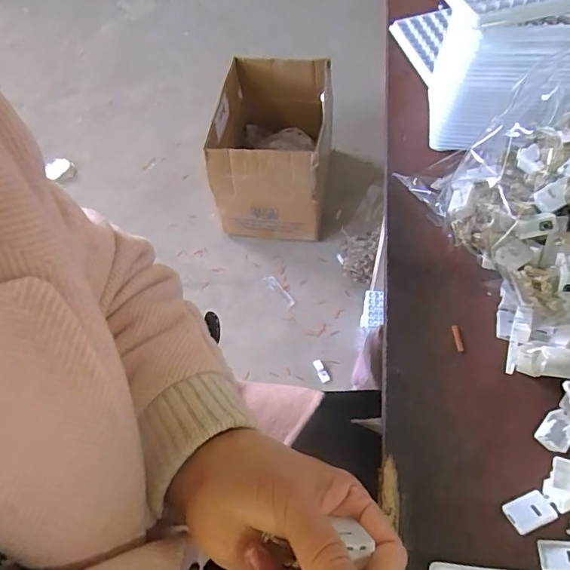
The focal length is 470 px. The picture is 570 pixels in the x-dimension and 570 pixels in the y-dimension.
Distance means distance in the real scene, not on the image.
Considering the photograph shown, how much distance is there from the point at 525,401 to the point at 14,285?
1.110 feet

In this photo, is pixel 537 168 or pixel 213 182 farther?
pixel 213 182

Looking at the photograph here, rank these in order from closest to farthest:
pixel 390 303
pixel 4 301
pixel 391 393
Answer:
pixel 4 301 < pixel 391 393 < pixel 390 303

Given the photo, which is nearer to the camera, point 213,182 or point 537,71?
point 537,71

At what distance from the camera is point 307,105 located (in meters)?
1.341

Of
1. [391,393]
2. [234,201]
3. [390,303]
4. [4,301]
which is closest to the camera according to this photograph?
[4,301]

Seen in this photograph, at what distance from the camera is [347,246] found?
1.243 meters

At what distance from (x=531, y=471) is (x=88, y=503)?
282mm

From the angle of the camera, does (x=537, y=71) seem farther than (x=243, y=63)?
No

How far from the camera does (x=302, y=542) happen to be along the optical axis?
8.12 inches

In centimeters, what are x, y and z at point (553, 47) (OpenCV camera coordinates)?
(21.4, -18.9, 37.5)

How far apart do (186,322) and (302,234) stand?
0.979 meters

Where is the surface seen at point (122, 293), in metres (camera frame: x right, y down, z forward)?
(-0.117, 0.006, 0.339)

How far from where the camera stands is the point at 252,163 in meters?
1.112

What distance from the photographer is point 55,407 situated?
21.4 cm

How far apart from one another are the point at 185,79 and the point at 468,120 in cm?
169.6

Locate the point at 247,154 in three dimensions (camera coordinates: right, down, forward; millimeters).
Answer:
(-87, -303, 1097)

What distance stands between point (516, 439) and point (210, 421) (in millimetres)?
222

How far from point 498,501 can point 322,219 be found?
1.160 meters

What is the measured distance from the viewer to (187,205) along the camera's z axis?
140.6 centimetres

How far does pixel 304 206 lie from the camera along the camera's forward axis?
1.152 m

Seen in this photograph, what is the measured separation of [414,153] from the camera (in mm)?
481

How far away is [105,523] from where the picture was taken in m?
0.230
